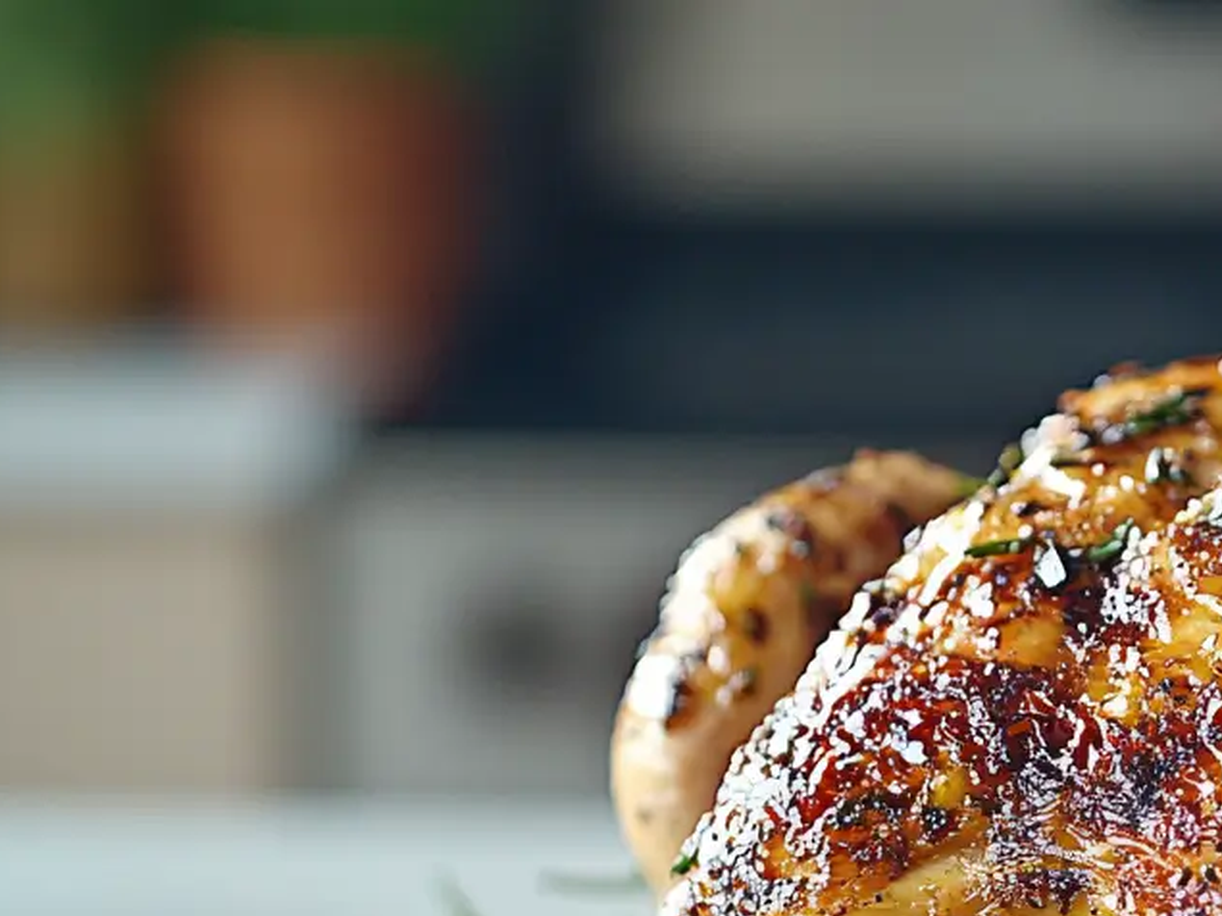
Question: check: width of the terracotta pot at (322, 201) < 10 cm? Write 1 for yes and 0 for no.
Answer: 0

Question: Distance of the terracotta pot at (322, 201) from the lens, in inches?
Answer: 67.4 in

